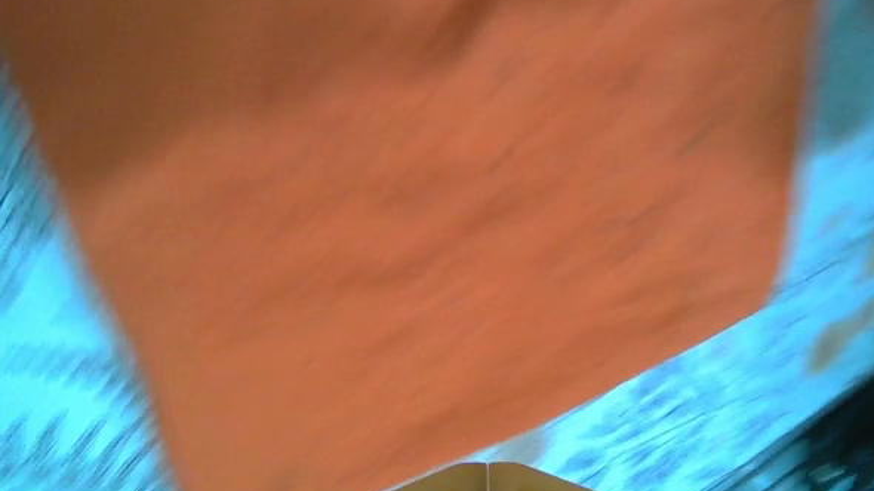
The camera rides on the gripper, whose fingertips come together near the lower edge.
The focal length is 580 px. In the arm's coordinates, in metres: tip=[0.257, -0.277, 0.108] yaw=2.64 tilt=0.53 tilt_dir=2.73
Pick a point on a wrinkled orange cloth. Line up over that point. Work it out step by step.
Wrinkled orange cloth: pixel (409, 181)
Spot straight below the gripper: (324, 285)
Gap right in the picture ≈ 0.029 m
Gap up in the picture ≈ 0.026 m
Picture right, in the arm's axes = (cos(yaw), sin(yaw)) = (cos(2.64), sin(2.64)) = (-0.877, 0.481)
Picture up, in the arm's axes = (-sin(yaw), cos(yaw)) = (-0.481, -0.877)
Move = gap right × picture right + gap up × picture up = 0.029 × (-0.877, 0.481) + 0.026 × (-0.481, -0.877) = (-0.038, -0.009) m
Target = tip + move = (0.257, -0.277) + (-0.038, -0.009) = (0.219, -0.286) m
Length of the move = √((-0.038)² + (-0.009)²) = 0.039 m
Lined up already (within 0.02 m)? 0.039 ≥ 0.02, so no
